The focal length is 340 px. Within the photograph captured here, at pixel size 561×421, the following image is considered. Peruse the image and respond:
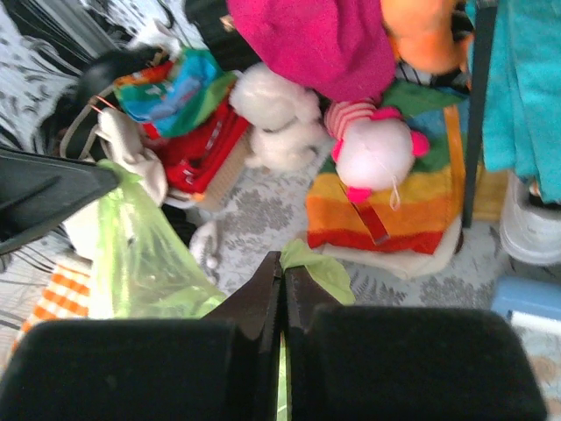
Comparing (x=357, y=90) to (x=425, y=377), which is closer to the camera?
(x=425, y=377)

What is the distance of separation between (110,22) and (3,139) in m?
0.316

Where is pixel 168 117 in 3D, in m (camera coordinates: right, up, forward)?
(-0.206, 0.178, 0.619)

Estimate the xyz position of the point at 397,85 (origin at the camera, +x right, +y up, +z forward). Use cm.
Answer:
(19.1, 21.4, 55.9)

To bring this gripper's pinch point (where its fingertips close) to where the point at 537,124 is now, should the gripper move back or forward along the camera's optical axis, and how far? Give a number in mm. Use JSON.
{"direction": "forward", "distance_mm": 130}

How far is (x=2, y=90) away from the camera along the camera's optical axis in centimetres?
63.2

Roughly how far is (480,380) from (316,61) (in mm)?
427

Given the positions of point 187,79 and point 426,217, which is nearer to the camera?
point 426,217

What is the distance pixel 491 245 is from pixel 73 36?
0.894m

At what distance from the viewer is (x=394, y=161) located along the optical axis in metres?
0.489

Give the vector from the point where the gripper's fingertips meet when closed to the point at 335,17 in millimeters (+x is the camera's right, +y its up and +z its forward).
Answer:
(56, 224, 201)

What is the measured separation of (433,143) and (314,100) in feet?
0.653

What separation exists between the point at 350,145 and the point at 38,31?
65.9 cm

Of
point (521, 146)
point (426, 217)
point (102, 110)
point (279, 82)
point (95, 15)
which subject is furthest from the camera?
point (95, 15)

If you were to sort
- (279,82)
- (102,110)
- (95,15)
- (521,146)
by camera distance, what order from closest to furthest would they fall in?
1. (521,146)
2. (279,82)
3. (102,110)
4. (95,15)

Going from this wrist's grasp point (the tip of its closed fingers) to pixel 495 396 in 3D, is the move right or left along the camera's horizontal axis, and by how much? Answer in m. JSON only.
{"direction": "right", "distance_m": 0.019}

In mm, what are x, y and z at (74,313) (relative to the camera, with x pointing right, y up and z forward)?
(-402, -190, 654)

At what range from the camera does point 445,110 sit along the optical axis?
510 mm

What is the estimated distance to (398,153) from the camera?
0.487 m

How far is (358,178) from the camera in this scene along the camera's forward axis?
51.4 cm

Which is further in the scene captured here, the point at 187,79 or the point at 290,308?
the point at 187,79

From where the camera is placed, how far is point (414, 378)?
1.21 inches

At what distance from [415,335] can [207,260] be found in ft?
2.090

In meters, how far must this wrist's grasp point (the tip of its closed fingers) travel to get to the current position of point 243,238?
0.522

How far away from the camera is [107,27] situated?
2.347 ft

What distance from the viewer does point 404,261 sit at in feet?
1.537

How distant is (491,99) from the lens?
0.303m
